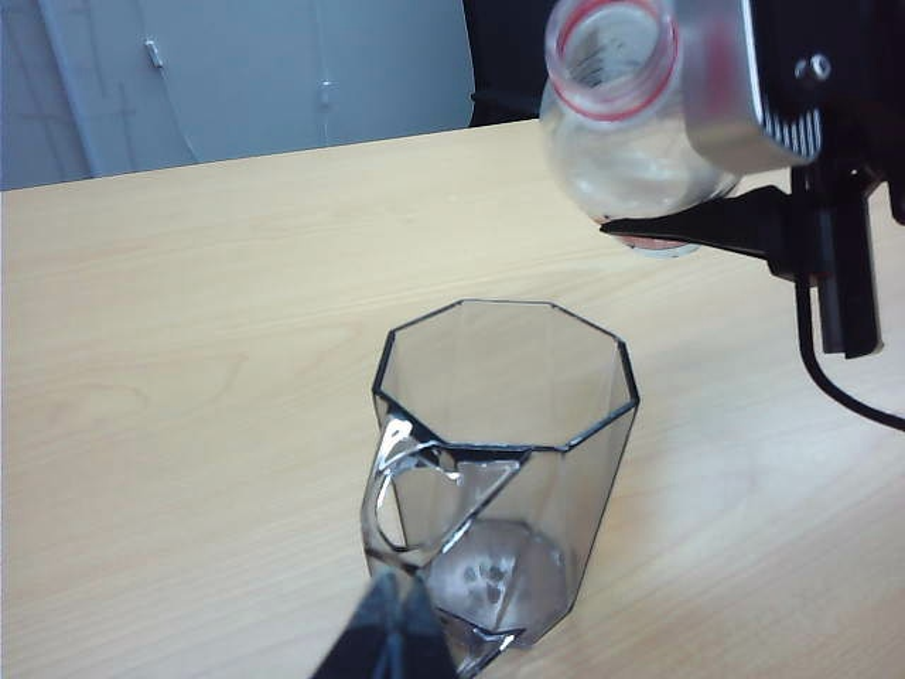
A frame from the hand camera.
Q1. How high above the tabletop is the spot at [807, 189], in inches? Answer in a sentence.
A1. It's 5.6 inches up.

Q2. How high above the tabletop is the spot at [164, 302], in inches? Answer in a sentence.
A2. Its height is 0.0 inches.

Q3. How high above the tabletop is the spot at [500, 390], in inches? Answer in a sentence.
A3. Its height is 2.7 inches.

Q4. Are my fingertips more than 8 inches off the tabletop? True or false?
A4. false

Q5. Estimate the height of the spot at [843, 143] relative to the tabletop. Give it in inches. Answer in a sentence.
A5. It's 6.3 inches up.

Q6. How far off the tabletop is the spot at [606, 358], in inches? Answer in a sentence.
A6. It's 3.8 inches up.

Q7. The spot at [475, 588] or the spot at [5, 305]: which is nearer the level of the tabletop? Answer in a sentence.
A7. The spot at [5, 305] is lower.

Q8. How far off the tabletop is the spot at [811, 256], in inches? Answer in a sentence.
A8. It's 4.8 inches up.

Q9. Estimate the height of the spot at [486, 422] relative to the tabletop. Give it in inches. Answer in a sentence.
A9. It's 2.1 inches up.

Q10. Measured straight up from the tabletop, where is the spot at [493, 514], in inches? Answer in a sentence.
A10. Its height is 3.2 inches.

